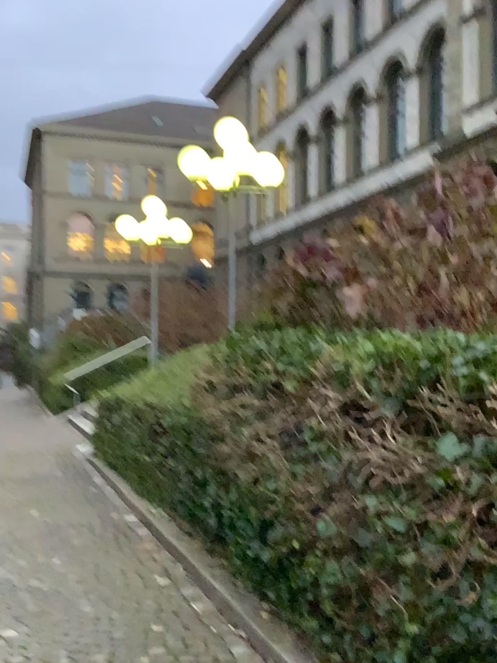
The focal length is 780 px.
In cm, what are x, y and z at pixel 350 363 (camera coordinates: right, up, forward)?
(46, -14, 348)

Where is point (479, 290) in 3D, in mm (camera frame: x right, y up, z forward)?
(1164, 209, 3895)

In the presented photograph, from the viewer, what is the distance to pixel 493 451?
2464 millimetres

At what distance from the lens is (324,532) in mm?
3269

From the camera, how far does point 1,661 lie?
3790 millimetres

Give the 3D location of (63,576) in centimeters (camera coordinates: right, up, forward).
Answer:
(-115, -153, 489)

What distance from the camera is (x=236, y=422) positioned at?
4.80m

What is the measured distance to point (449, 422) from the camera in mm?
2691

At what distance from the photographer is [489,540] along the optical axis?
248 centimetres

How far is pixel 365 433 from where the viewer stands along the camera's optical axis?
3.23 m

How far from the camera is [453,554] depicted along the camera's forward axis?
2561 mm

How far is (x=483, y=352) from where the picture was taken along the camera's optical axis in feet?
8.82

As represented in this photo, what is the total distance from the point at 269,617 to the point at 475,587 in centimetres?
187
